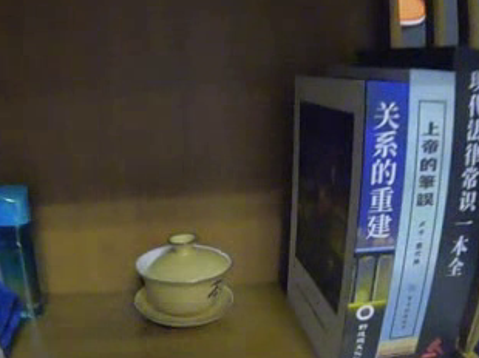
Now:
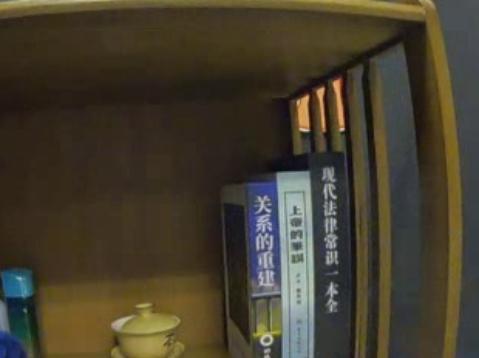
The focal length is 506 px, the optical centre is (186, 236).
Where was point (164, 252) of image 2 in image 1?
[210, 162]
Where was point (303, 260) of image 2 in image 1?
[432, 202]
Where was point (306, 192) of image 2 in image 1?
[448, 103]
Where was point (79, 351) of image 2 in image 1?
[92, 289]
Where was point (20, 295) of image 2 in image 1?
[12, 223]
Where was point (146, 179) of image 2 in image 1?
[190, 65]
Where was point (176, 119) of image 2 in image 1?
out of view
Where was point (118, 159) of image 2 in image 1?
[152, 36]
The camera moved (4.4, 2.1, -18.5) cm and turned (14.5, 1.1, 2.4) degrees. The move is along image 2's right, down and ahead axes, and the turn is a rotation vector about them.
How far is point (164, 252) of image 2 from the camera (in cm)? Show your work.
Same point in image 1: (210, 162)
Lens distortion: too large to triangulate
Estimated depth: about 70.4 cm
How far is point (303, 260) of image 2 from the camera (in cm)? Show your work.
Same point in image 1: (432, 202)
Lens distortion: too large to triangulate
Estimated depth: about 50.3 cm
